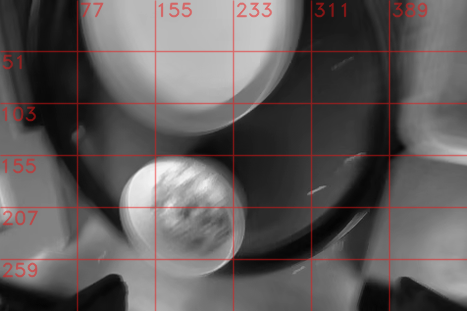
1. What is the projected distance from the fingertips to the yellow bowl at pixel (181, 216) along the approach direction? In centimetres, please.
21.1 centimetres
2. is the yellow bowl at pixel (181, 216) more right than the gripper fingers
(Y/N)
N
